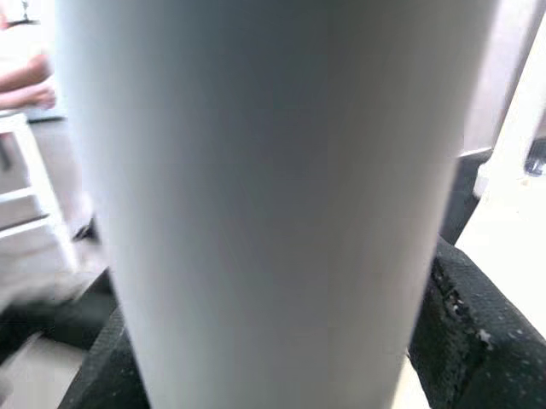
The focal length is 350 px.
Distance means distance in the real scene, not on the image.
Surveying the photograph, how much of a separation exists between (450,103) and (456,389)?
0.176 feet

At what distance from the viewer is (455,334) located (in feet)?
0.200

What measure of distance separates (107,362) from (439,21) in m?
0.091

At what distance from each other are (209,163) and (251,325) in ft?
0.115

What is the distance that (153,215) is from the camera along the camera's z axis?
0.226 feet

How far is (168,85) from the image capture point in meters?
0.060

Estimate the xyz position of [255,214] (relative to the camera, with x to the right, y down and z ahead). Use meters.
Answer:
(-0.003, 0.003, 0.067)

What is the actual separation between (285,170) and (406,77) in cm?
2.8

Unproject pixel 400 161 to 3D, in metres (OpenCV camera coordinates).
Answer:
(0.025, -0.008, 0.068)

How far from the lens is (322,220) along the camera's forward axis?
0.068m

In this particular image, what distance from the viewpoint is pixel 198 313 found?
6.7cm

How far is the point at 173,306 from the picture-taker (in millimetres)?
69

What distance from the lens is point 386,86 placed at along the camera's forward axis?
0.062 meters

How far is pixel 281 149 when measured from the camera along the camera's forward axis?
0.063m

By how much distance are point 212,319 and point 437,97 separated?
6.2 centimetres

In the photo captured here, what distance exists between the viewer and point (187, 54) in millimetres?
59

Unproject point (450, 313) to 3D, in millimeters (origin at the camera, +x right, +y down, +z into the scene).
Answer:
(33, 21, 63)
